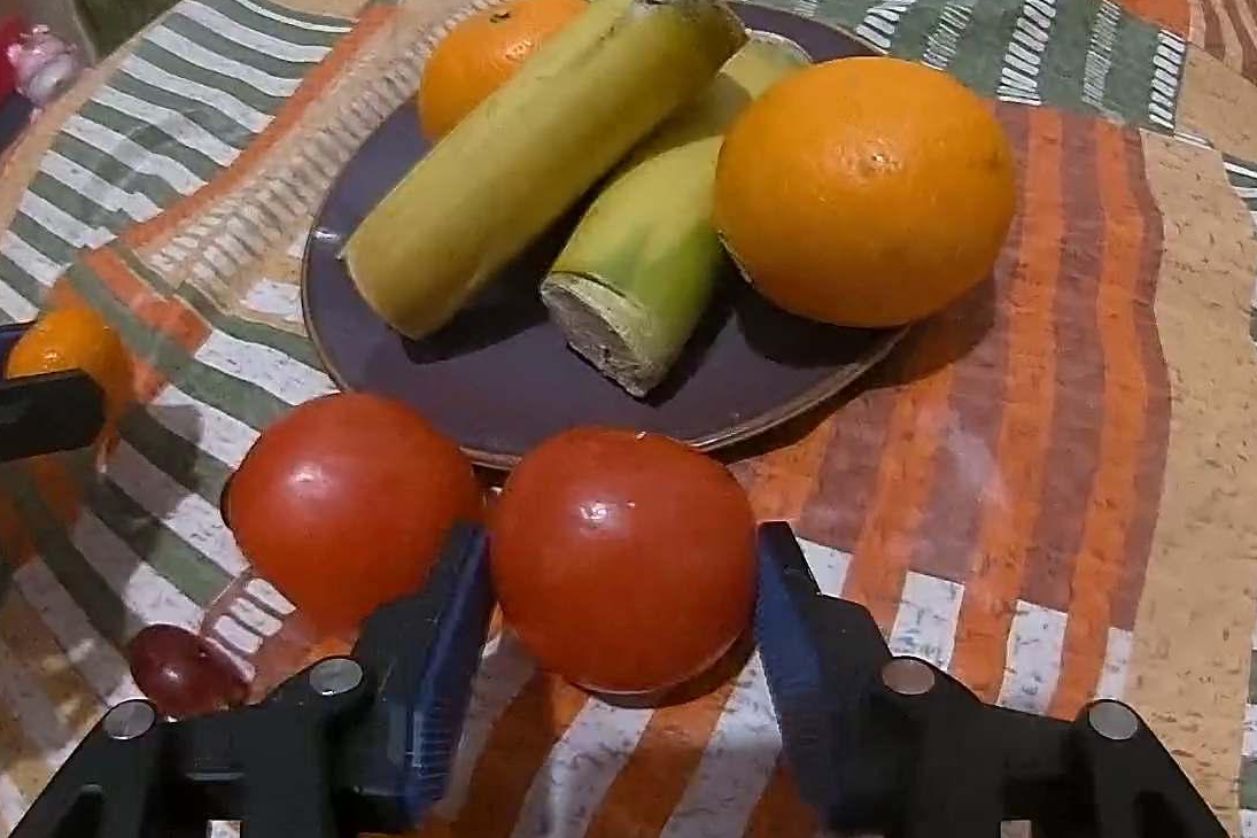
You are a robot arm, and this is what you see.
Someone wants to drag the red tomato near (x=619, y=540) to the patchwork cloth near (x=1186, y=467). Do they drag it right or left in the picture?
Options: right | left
right
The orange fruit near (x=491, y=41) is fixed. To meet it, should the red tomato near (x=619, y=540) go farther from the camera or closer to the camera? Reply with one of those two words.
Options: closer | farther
farther
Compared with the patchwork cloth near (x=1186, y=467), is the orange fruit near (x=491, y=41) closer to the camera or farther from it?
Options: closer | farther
farther
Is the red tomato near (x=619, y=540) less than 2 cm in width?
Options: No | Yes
No
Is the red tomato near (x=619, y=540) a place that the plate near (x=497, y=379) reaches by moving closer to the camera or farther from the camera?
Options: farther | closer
closer
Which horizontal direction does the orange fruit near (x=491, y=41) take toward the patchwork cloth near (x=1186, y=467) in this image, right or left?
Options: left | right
right
